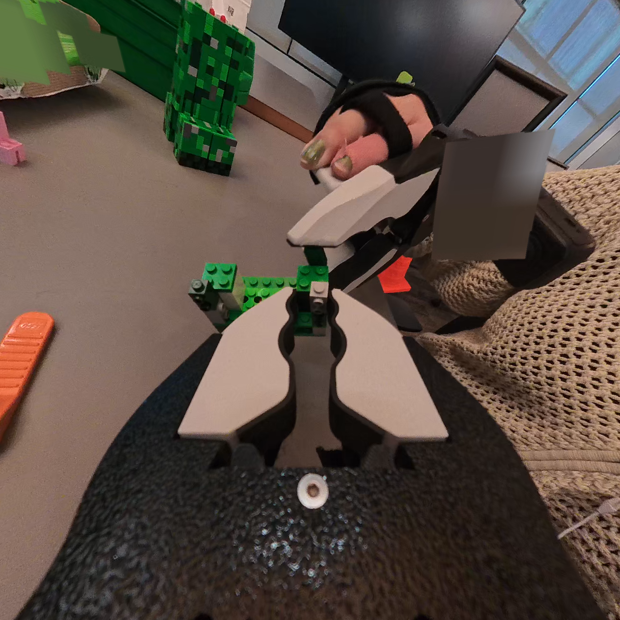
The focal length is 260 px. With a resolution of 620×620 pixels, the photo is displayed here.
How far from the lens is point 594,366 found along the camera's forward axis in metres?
0.207

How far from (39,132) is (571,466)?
0.550 metres

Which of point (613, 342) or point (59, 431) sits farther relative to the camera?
point (613, 342)

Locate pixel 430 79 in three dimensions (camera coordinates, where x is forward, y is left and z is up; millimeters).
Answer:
(2266, -1051, 2010)

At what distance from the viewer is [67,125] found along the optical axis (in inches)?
10.89

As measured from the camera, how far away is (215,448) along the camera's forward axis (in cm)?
6.0

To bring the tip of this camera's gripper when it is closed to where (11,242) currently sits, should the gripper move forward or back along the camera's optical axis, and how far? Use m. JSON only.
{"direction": "forward", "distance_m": 0.025}

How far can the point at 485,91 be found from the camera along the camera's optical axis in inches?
32.36

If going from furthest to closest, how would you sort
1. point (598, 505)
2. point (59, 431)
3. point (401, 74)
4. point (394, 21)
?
point (401, 74)
point (394, 21)
point (598, 505)
point (59, 431)

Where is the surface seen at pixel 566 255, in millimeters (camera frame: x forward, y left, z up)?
(143, -141, 30)

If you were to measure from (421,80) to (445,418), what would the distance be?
3.136 meters

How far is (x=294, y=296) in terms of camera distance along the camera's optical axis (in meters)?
0.121

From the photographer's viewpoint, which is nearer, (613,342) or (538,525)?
(538,525)

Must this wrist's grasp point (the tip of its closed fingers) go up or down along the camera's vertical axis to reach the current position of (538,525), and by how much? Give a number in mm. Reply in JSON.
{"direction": "down", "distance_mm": 49}

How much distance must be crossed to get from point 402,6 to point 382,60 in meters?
0.307

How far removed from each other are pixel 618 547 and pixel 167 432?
11.69 inches

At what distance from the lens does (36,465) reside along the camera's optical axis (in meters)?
0.111

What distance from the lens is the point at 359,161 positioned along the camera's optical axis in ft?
0.419

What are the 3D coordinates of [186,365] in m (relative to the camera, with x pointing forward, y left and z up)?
(0.082, 0.039, -0.018)

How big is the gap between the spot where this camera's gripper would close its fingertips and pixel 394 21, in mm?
2978

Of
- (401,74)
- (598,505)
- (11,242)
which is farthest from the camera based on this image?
(401,74)

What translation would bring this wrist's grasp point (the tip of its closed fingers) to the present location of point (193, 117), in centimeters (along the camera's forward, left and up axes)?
(18.2, 14.7, 23.3)

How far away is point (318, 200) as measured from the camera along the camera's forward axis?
48.3 centimetres

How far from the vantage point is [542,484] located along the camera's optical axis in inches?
8.28

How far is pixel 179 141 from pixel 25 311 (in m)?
0.269

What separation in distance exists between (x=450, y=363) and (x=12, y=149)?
1.575 ft
